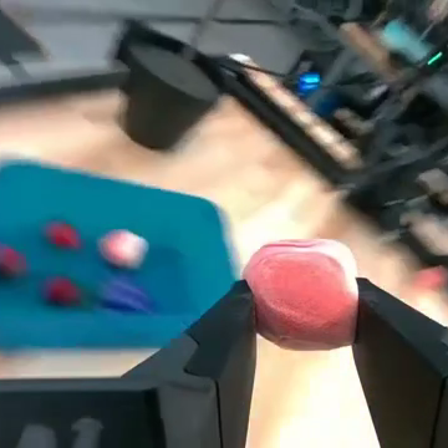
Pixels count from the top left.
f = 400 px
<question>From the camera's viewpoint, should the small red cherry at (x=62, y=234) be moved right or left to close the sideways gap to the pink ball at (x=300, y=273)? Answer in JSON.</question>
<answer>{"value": "right"}</answer>
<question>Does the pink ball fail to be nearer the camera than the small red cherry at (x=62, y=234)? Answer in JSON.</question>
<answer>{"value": "no"}</answer>
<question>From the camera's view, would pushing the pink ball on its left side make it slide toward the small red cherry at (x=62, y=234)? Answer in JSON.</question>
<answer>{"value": "no"}</answer>
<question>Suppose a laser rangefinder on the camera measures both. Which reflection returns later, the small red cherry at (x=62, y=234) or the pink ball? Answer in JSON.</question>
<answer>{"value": "the small red cherry"}</answer>
